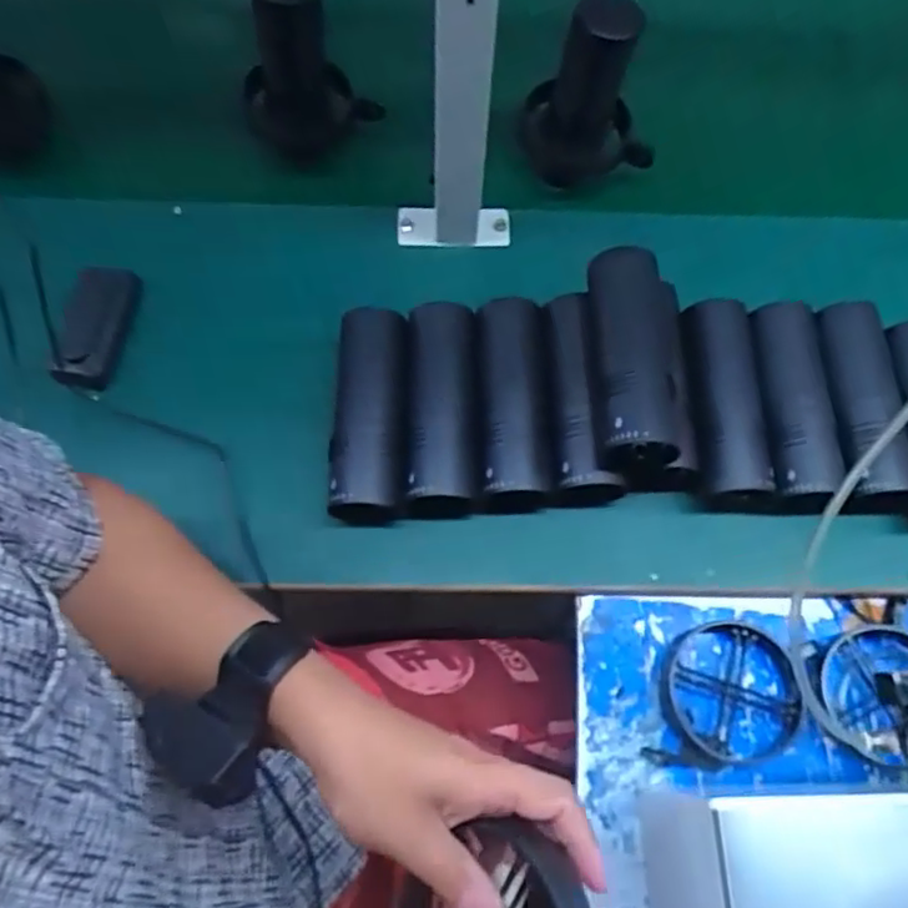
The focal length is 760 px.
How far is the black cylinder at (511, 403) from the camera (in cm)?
59.4
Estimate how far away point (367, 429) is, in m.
0.556
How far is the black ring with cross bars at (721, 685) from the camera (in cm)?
55.6
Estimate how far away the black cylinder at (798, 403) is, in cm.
60.0
